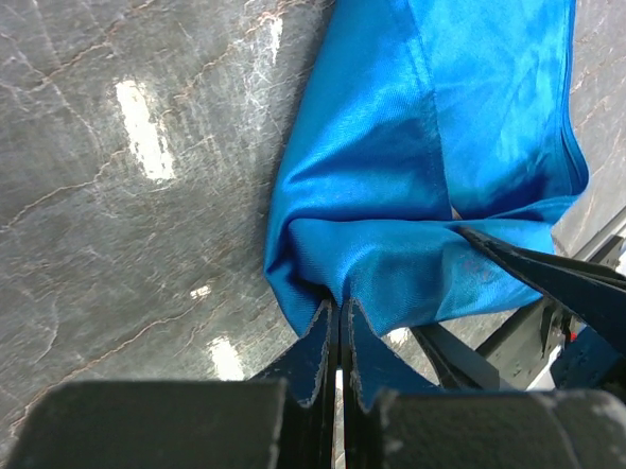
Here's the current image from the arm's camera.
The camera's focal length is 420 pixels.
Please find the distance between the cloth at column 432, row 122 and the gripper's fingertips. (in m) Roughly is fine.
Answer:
approx. 0.10 metres
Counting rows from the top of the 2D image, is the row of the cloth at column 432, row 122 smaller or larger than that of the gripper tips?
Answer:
smaller
